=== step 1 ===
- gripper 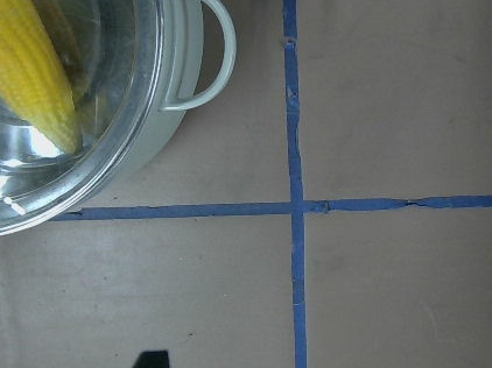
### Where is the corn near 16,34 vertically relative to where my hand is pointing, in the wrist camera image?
Up: 4.6 inches.

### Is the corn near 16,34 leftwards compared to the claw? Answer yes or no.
Yes.

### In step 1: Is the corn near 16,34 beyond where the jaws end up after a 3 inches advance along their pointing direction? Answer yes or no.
Yes.

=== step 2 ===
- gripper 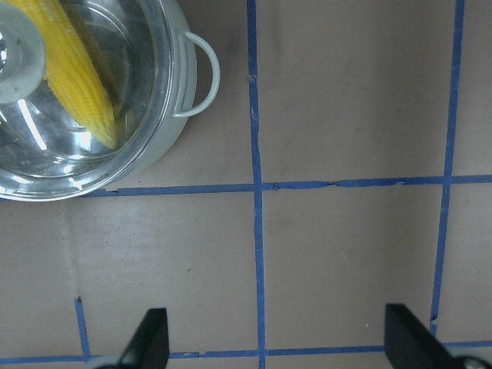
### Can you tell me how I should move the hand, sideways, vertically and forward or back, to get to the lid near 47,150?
Left: 8.7 inches / up: 2.7 inches / forward: 8.7 inches.

